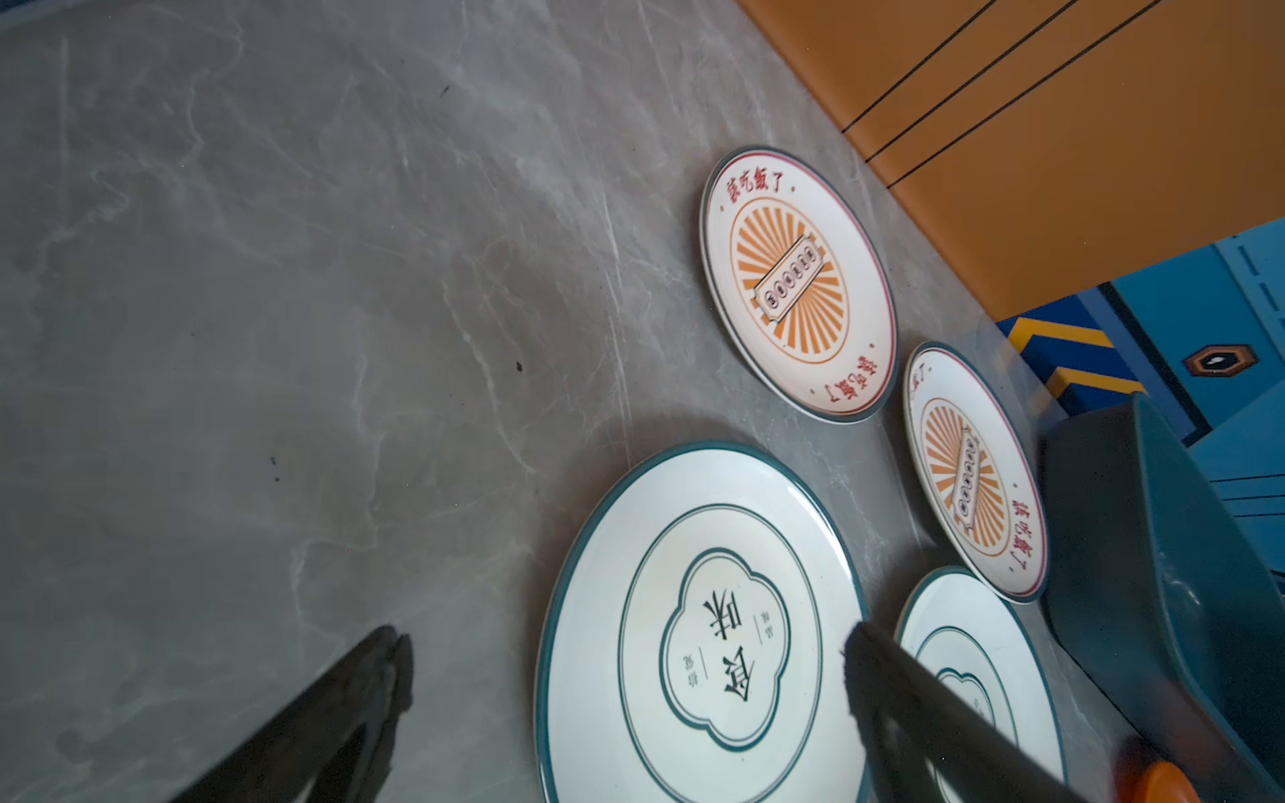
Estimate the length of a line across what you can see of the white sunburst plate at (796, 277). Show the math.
True size ≈ 18.0 cm
Opposite edges: (727, 156), (870, 415)
Apparent size = √((870 - 727)² + (415 - 156)²) = 296 px
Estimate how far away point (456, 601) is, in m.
0.162
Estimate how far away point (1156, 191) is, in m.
0.380
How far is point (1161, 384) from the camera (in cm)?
48.6
